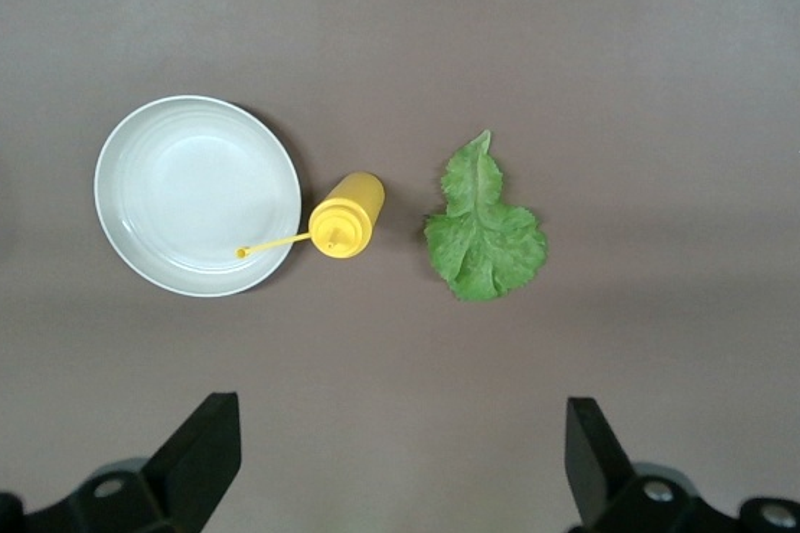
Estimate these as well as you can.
**Question:** If the yellow squeeze bottle seen at x=343, y=219 were slid left in the camera's view with the gripper held still, would the two get closer?
(1) yes
(2) no
**Answer:** 2

**Question:** Would it be false to say the lettuce leaf is to the left of the yellow squeeze bottle seen at x=343, y=219 from the camera's view?
(1) no
(2) yes
**Answer:** 2

**Question:** Suppose the picture were reflected as in a mirror. Where would the gripper sit relative to the lettuce leaf, right or left?
(1) right
(2) left
**Answer:** 1

